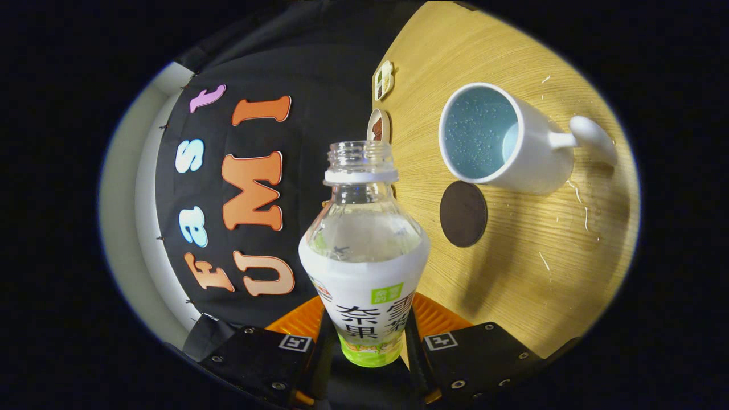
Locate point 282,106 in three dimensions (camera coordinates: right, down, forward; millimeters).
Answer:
(-383, -536, 632)

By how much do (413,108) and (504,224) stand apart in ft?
1.109

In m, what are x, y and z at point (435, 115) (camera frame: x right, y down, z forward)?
(0.124, -0.207, 0.286)

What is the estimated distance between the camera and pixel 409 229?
0.281 ft

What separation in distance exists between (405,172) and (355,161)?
34.6 cm

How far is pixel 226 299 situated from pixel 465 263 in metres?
1.133

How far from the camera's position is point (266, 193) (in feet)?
2.218

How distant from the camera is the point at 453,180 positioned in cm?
27.2

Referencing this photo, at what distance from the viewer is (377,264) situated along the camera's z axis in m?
0.073

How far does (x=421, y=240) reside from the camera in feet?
0.282

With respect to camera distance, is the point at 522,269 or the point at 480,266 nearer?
the point at 522,269

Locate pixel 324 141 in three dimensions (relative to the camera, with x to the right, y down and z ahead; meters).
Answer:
(-0.182, -0.329, 0.691)

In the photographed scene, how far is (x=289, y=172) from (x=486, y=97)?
723 mm

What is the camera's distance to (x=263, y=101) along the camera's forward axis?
1.992 feet

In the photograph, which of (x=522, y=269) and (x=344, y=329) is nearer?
(x=344, y=329)

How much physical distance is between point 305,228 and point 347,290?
0.697 m

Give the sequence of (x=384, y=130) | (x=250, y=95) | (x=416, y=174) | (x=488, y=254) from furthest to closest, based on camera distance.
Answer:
(x=250, y=95), (x=384, y=130), (x=416, y=174), (x=488, y=254)

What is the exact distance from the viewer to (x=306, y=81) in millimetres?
626

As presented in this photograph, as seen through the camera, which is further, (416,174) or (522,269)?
(416,174)

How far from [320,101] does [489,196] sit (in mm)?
792

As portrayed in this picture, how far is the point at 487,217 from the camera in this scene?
8.12 inches

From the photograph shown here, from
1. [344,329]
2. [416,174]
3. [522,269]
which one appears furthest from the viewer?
[416,174]

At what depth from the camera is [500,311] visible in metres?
0.163
